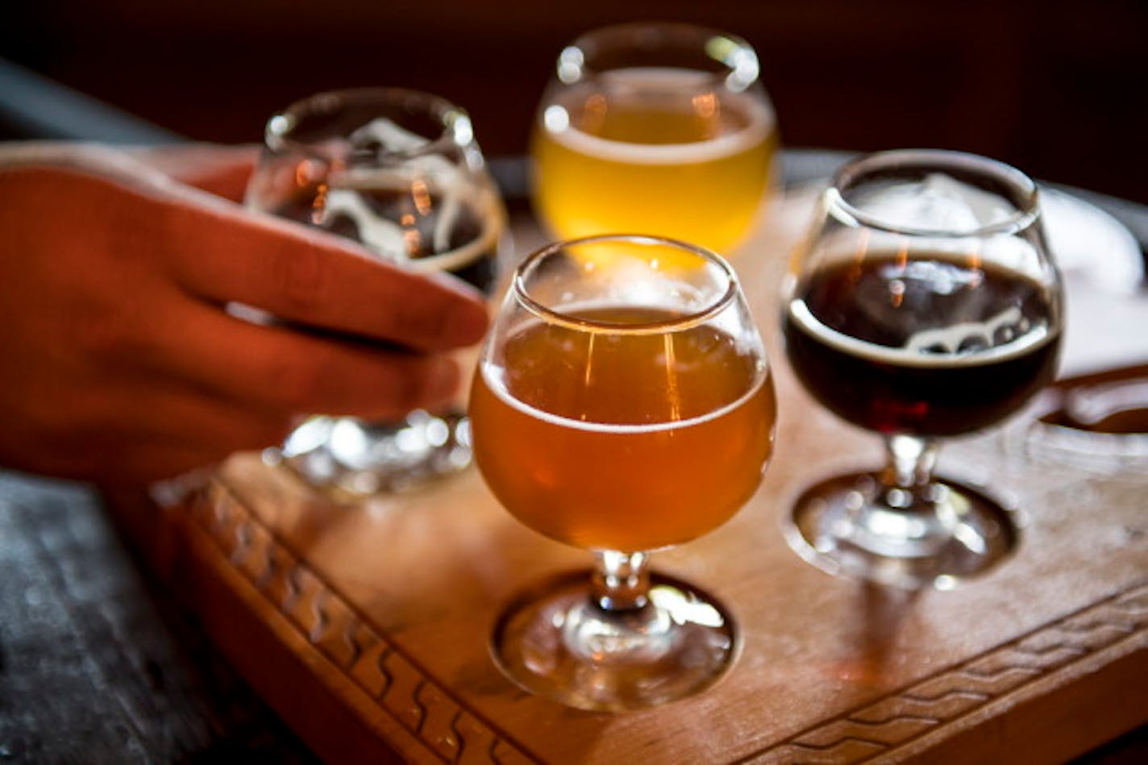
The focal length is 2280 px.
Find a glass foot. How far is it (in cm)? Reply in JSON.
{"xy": [613, 645], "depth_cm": 48.8}
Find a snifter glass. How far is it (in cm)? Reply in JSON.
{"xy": [622, 459], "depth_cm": 45.0}
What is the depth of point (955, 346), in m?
0.498
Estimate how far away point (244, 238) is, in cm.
49.6
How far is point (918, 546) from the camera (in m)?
0.525
